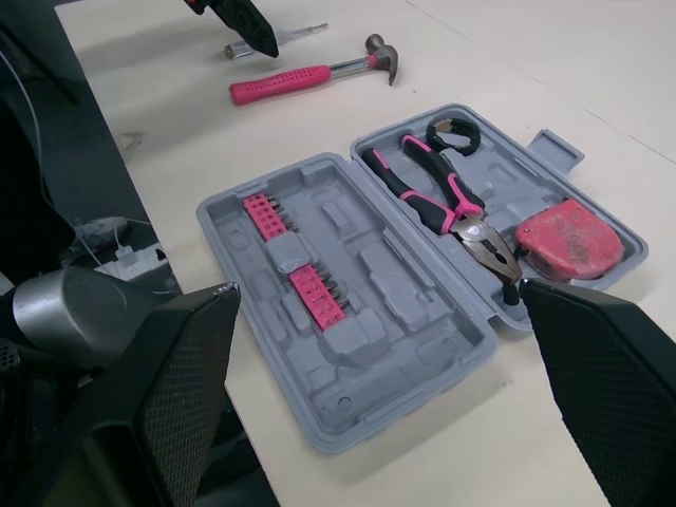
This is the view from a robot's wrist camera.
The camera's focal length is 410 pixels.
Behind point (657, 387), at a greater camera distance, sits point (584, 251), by 21 centimeters.
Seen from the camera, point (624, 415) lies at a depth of 7 centimeters.
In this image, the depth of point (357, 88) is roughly 45 centimeters.
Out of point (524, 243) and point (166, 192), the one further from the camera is point (166, 192).
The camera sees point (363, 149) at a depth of 35 centimeters.
